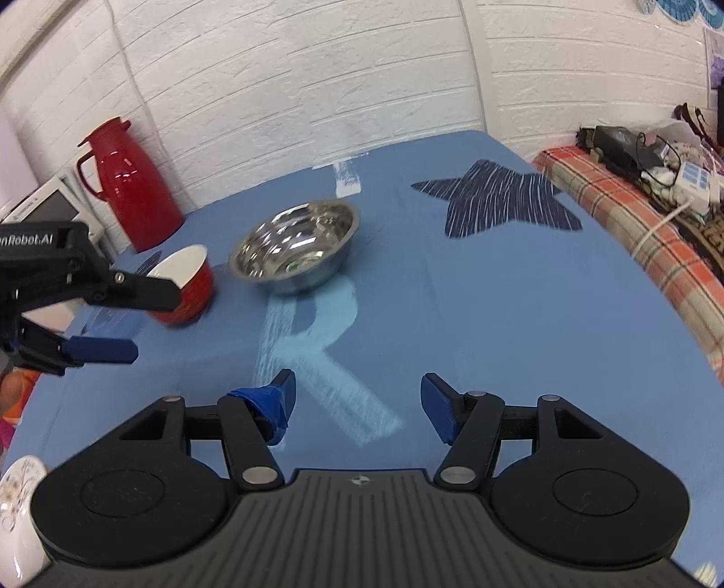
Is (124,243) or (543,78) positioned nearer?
(543,78)

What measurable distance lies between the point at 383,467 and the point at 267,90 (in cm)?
66.4

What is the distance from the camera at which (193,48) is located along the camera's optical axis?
479 mm

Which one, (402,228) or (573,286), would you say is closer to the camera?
(573,286)

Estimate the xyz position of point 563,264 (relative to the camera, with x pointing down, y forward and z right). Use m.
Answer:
(-0.028, 0.272, 0.186)

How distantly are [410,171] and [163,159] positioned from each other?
552 mm

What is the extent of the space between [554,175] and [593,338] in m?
0.55

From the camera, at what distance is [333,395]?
243mm

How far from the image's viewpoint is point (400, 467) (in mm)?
188

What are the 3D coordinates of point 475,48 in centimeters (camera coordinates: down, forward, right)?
(-48.7, 50.9, 22.5)

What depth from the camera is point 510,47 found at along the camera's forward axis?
1.651 feet

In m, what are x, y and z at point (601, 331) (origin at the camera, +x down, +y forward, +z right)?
(0.028, 0.210, 0.182)

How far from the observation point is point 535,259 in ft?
0.94

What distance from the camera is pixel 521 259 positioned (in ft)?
0.96

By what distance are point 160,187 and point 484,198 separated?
634mm

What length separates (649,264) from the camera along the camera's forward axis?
1.192 feet

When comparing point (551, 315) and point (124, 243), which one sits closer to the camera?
point (551, 315)

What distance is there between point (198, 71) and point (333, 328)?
24.02 inches

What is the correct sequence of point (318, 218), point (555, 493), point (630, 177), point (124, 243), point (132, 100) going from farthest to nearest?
point (124, 243) → point (132, 100) → point (630, 177) → point (318, 218) → point (555, 493)

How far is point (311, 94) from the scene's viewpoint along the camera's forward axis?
0.58 meters

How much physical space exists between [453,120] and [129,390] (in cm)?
72.2

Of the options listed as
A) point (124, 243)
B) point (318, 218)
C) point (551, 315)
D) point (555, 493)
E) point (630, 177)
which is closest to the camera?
point (555, 493)

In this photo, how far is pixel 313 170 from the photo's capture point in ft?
2.10
